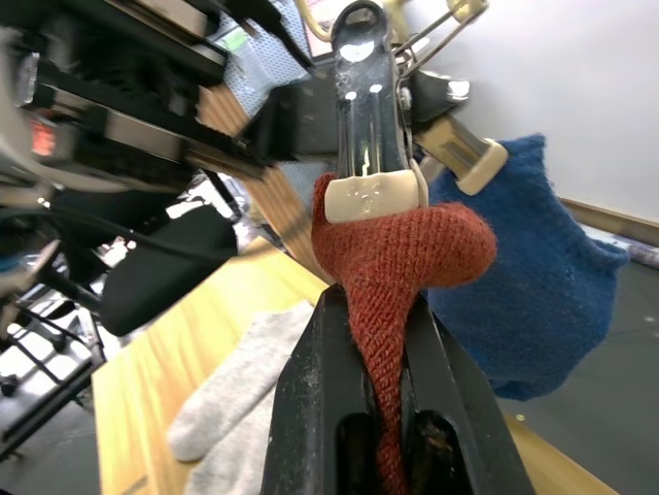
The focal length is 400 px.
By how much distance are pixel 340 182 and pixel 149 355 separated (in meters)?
0.52

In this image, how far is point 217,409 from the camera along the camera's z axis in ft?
1.22

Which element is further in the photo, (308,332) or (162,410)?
(162,410)

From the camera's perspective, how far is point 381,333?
0.07 meters

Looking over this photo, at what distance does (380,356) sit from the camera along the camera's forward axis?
0.209 feet

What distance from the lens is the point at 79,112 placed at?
0.10m

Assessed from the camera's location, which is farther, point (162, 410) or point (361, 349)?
point (162, 410)

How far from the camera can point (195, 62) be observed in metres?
0.12

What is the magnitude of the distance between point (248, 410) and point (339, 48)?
327 millimetres

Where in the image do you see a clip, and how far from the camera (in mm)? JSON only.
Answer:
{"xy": [362, 123], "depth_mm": 95}

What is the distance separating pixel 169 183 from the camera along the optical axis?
0.402ft

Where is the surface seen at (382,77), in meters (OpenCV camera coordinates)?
(0.014, -0.042, 0.099)

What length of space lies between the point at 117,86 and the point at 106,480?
420 millimetres

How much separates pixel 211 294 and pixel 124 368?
146 millimetres

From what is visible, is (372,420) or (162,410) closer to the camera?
(372,420)

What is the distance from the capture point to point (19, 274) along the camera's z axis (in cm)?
21.2

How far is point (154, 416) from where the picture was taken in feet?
1.40

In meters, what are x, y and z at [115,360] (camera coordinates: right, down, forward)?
(-0.293, 0.159, 0.551)
